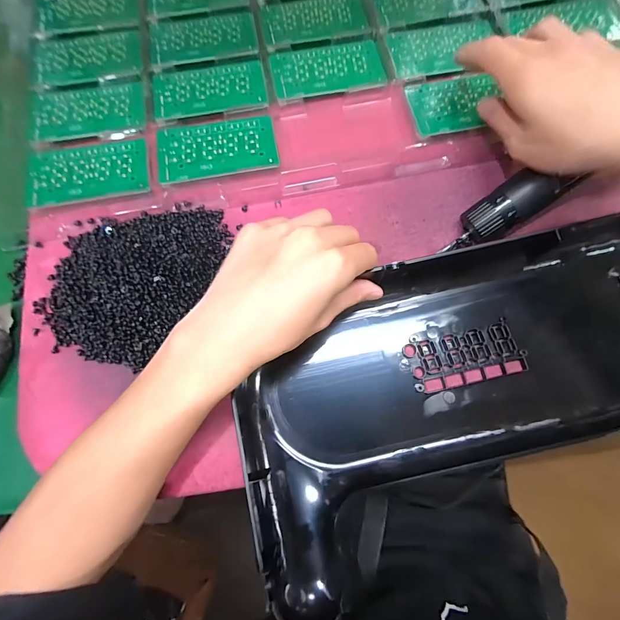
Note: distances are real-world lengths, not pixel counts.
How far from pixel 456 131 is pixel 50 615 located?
1.489 feet

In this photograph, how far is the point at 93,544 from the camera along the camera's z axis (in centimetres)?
20.0

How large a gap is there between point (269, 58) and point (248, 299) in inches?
10.97

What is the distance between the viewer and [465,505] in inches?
15.36

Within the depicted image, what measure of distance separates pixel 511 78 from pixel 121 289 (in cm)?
31.3

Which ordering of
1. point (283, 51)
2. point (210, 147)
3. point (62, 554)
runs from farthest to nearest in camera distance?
point (283, 51) > point (210, 147) > point (62, 554)

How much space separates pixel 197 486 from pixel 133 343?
117 mm

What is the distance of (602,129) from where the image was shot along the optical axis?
20.3 centimetres

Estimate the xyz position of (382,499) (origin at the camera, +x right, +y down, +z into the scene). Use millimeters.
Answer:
(80, 210, 383)

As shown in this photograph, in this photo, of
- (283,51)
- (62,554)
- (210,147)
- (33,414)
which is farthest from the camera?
(283,51)

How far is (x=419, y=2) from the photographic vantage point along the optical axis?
354mm

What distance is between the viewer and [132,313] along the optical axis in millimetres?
260

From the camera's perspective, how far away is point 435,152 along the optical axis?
311 millimetres

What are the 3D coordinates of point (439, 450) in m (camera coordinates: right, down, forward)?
(0.092, 0.101, 0.247)

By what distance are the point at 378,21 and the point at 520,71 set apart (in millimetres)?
192

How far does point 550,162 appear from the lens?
0.232 meters

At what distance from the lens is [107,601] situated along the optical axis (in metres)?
0.220

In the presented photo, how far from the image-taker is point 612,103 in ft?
0.655

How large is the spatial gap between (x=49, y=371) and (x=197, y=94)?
27.6cm

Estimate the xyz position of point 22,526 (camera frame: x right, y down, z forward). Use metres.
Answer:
(-0.175, 0.131, 0.207)

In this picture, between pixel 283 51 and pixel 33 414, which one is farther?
pixel 283 51

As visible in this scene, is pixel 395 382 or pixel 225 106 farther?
pixel 225 106

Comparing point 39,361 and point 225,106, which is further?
point 225,106
